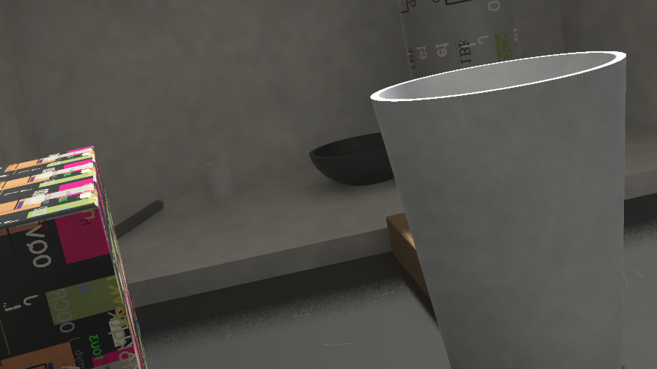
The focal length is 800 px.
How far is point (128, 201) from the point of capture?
704 millimetres

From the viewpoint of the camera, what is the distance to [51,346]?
0.773 ft

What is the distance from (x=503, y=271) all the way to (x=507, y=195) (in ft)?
0.087

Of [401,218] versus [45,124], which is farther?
[45,124]

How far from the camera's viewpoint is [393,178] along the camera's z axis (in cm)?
61.5

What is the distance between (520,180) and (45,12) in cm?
53.3

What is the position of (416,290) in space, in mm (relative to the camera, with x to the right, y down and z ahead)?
(45, 54, 412)

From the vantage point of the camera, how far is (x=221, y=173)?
64.4 centimetres

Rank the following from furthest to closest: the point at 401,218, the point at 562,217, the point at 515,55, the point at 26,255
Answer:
the point at 515,55 > the point at 401,218 > the point at 562,217 > the point at 26,255

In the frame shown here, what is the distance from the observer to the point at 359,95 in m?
0.714

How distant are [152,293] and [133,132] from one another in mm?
258

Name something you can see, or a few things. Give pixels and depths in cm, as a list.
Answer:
- cup [517,206]: 25.0 cm
- bowl [354,165]: 58.2 cm

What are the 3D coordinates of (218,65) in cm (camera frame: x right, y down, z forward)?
(-9.5, -10.3, 69.3)

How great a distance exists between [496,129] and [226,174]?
425 millimetres

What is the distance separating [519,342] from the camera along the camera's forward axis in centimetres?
26.6

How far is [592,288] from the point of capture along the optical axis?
0.863 feet

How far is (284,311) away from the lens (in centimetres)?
41.7

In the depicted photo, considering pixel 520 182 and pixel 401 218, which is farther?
pixel 401 218
